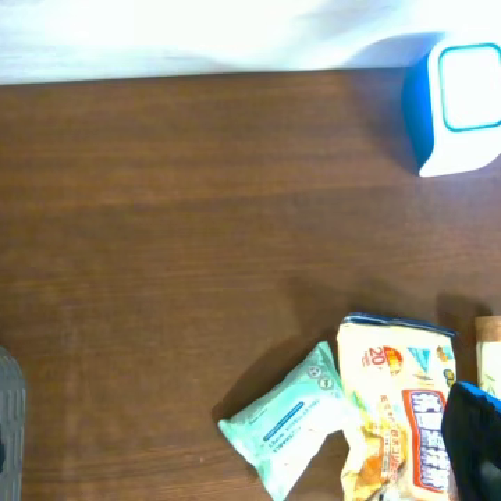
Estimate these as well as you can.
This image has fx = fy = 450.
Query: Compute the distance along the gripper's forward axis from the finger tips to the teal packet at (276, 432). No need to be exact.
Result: The teal packet at (276, 432): 9 inches.
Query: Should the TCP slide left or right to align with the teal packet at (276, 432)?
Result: Right, judging by the image.
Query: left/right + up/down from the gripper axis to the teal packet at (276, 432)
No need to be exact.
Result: It's 2 inches right and 10 inches down in the gripper's frame.
